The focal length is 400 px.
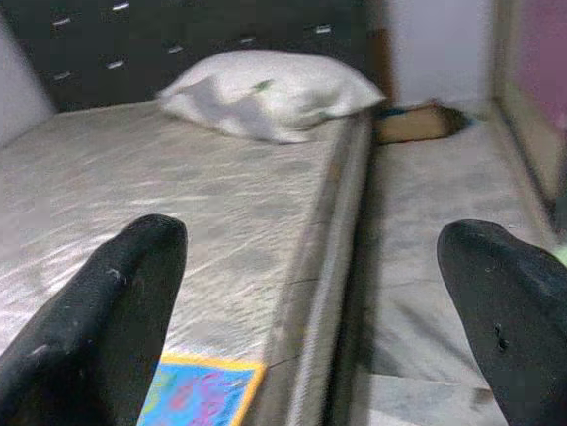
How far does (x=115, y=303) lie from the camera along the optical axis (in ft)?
0.21

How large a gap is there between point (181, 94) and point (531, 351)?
1.25 m

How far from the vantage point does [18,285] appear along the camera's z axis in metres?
0.74

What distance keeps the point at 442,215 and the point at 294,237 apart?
0.68 meters

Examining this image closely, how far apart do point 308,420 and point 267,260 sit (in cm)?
24.0

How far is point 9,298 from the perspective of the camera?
70.8 cm

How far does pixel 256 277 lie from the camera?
625mm

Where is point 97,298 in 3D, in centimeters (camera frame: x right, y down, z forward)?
(-2.9, 1.3, 6.3)

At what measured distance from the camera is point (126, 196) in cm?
93.2

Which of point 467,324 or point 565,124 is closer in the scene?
point 467,324

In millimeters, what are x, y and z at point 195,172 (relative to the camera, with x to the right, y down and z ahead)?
(-211, -96, 961)

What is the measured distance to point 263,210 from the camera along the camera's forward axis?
77.3 cm

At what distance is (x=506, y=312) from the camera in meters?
0.07

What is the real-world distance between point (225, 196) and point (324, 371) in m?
0.40

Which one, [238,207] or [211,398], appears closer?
[211,398]

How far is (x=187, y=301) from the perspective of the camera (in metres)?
0.61

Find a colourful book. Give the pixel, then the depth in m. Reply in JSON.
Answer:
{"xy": [194, 404], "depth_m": 0.447}

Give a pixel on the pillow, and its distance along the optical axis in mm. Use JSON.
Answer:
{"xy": [269, 94], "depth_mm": 984}

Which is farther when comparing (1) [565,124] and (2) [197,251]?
(1) [565,124]
